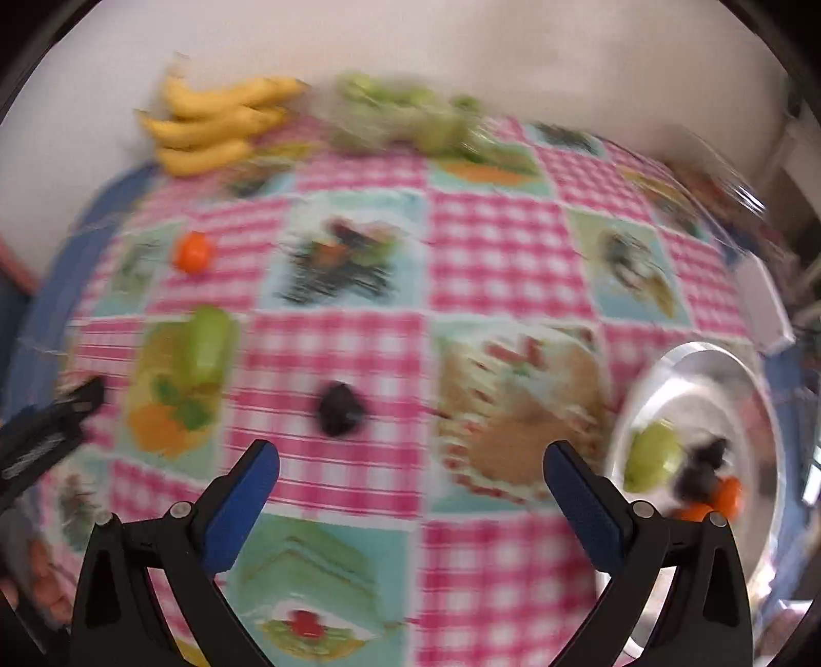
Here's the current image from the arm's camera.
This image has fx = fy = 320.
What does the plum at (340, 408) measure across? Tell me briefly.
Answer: 2.5 centimeters
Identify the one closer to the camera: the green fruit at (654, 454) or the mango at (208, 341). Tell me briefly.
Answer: the green fruit
